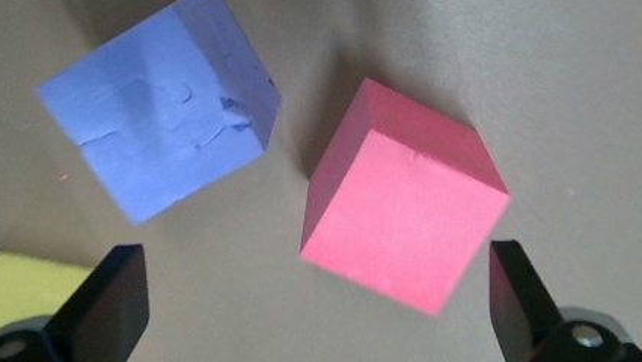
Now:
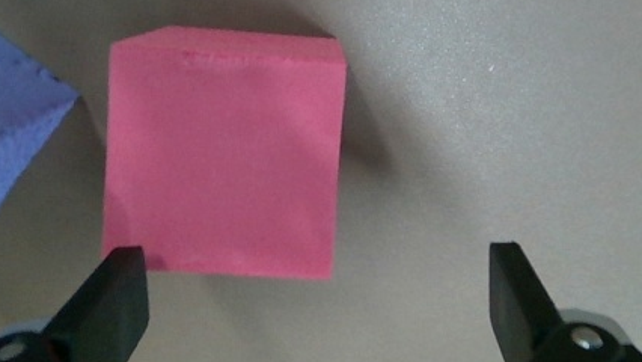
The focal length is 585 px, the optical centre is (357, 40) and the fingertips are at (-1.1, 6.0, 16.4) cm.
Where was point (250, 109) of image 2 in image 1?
[437, 201]
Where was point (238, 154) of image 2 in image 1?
[416, 225]
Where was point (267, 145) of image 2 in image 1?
[436, 226]
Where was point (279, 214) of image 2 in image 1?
[423, 268]
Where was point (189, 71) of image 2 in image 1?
[410, 164]
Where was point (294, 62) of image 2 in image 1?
[479, 183]
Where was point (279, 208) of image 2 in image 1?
[425, 264]
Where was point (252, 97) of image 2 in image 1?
[442, 194]
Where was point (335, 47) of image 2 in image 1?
[499, 174]
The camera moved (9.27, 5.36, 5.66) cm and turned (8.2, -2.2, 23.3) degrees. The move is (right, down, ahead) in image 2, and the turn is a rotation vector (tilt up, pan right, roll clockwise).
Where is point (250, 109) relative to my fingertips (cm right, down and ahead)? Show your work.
Same point in image 1: (437, 201)
Lens distortion: small
Without the rotation = (437, 201) rotated by (-8.2, 2.2, -23.3) degrees = (542, 242)
Disparity in x = 542 - 250 = 292 px
Pixels from centre = 542 - 357 = 185 px
Depth = (focal length * move right - pixels from centre * move ahead) / disparity = (585 * 9.27 - 185 * 5.66) / 292 = (5422.95 - 1047.1) / 292 = 4375.85 / 292 = 15.0 cm
Right of the camera = (x - centre x) * depth / focal length = (250 - 357) * 15.0 / 585 = -2.7 cm
Down from the camera = (y - centre y) * depth / focal length = (109 - 40) * 15.0 / 585 = 1.8 cm
From the fingertips = (right, down, depth) - fingertips = (-2.7, 1.8, 15.0) - (-1.1, 6.0, 16.4) = (-1.6, -4.2, -1.4) cm
Is that point where the fingertips would close? no
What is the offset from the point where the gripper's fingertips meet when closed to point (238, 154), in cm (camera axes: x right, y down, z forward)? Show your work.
Same point in image 1: (416, 225)
Lens distortion: small
Without the rotation = (416, 225) rotated by (-8.2, 2.2, -23.3) degrees = (532, 275)
Disparity in x = 532 - 238 = 294 px
Pixels from centre = 532 - 357 = 175 px
Depth = (focal length * move right - pixels from centre * move ahead) / disparity = (585 * 9.27 - 175 * 5.66) / 294 = (5422.95 - 990.5) / 294 = 4432.45 / 294 = 15.1 cm
Right of the camera = (x - centre x) * depth / focal length = (238 - 357) * 15.1 / 585 = -3.1 cm
Down from the camera = (y - centre y) * depth / focal length = (154 - 40) * 15.1 / 585 = 2.9 cm
From the fingertips = (right, down, depth) - fingertips = (-3.1, 2.9, 15.1) - (-1.1, 6.0, 16.4) = (-2.0, -3.1, -1.3) cm
Is that point where the fingertips would close? no
